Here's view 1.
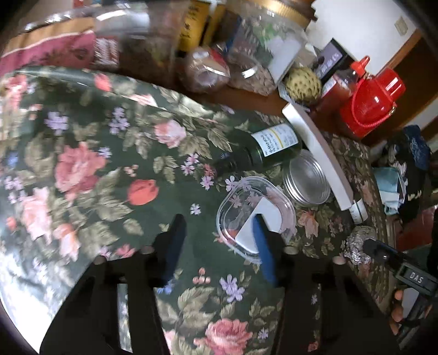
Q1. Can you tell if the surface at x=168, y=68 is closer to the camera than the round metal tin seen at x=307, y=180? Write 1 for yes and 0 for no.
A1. 1

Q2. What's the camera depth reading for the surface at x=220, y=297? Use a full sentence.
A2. The camera is separated from the surface at x=220, y=297 by 11.8 centimetres.

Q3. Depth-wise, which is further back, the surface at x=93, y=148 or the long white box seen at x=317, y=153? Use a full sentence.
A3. Looking at the surface at x=93, y=148 and the long white box seen at x=317, y=153, the one further back is the long white box seen at x=317, y=153.

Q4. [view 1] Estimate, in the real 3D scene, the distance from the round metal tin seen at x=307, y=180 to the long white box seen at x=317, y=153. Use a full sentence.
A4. The distance from the round metal tin seen at x=307, y=180 to the long white box seen at x=317, y=153 is 3.7 centimetres.

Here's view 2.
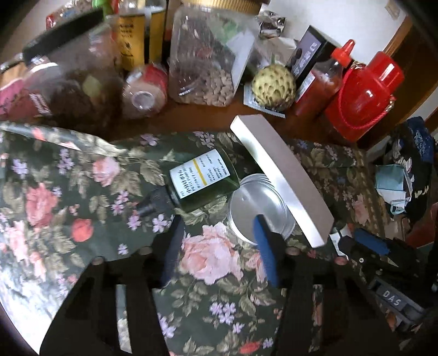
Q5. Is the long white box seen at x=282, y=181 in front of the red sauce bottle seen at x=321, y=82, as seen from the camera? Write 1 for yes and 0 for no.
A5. 1

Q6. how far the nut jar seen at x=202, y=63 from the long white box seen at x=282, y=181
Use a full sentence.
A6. A straight line from the nut jar seen at x=202, y=63 to the long white box seen at x=282, y=181 would be 16.0 centimetres long.

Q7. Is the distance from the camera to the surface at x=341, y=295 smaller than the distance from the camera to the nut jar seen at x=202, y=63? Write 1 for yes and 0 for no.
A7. 1

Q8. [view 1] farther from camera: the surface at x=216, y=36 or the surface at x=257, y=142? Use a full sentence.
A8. Given the surface at x=216, y=36 and the surface at x=257, y=142, the farther one from the lens is the surface at x=216, y=36.

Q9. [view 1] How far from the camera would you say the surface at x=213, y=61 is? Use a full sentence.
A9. The range from the camera to the surface at x=213, y=61 is 16.7 centimetres.

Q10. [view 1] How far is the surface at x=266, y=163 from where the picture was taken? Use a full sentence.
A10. In camera coordinates, the surface at x=266, y=163 has a depth of 15.1 centimetres.

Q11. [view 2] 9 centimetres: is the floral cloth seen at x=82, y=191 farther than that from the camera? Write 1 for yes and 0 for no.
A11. 1

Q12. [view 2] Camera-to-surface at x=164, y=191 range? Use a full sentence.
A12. Along the camera's viewing axis, the surface at x=164, y=191 is 13.2 centimetres out.

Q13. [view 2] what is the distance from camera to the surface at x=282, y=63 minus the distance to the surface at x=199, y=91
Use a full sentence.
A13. From the viewpoint, the surface at x=282, y=63 is farther than the surface at x=199, y=91 by approximately 8.6 centimetres.

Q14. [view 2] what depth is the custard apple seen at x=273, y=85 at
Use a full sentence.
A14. The distance from the camera to the custard apple seen at x=273, y=85 comes out to 19.4 centimetres.

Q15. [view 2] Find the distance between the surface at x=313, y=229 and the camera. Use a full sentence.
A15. The distance between the lens and the surface at x=313, y=229 is 13.5 centimetres.

